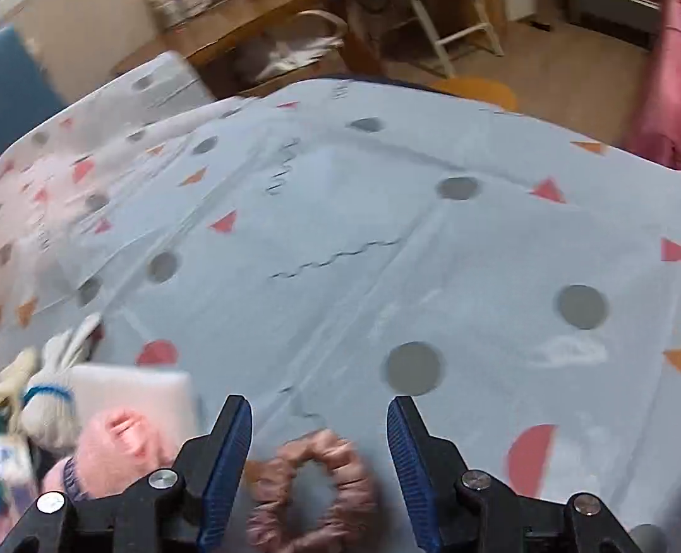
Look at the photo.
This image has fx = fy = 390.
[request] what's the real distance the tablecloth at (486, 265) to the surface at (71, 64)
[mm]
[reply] Roughly 1228mm
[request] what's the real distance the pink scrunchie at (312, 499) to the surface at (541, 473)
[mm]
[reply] Roughly 113mm
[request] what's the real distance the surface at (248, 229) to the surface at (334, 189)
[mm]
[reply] Roughly 74mm
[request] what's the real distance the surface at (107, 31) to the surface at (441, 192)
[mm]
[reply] Roughly 1178mm
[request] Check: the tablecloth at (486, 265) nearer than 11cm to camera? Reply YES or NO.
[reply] NO
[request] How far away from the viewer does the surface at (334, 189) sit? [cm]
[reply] Roughly 29.6cm
